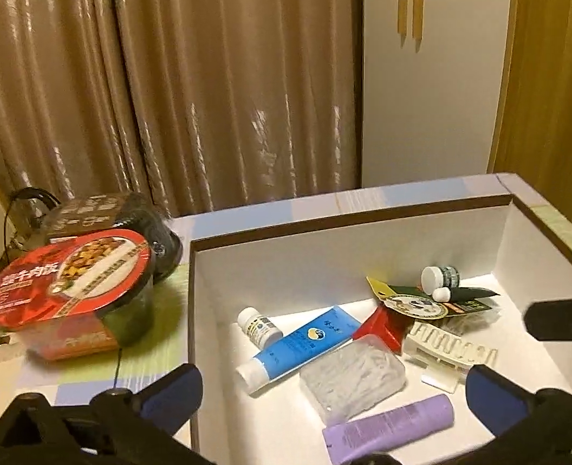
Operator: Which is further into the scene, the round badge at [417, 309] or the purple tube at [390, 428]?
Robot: The round badge is farther.
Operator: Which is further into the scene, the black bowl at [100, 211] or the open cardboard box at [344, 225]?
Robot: The black bowl is farther.
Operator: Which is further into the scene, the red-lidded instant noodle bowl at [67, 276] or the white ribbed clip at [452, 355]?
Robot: The red-lidded instant noodle bowl is farther.
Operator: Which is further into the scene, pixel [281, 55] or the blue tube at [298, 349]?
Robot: Pixel [281, 55] is farther.
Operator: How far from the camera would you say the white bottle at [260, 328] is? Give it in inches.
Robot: Roughly 15.3 inches.
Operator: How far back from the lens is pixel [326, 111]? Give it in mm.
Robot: 1428 millimeters, roughly.
